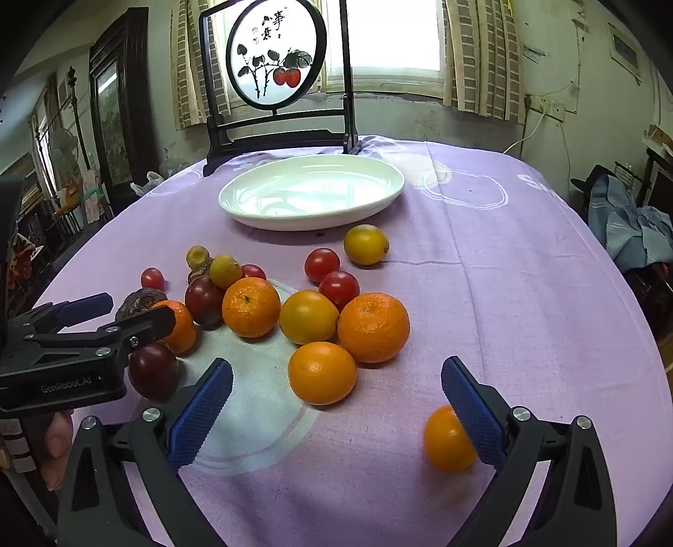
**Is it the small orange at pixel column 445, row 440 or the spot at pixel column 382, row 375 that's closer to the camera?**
small orange at pixel column 445, row 440

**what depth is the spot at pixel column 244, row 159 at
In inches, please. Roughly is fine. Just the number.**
22

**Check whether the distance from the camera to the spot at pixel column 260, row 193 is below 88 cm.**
yes

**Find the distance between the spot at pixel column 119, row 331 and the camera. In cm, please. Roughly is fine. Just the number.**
9

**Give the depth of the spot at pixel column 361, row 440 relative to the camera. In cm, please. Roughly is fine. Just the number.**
13

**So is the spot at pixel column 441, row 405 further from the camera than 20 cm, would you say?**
no

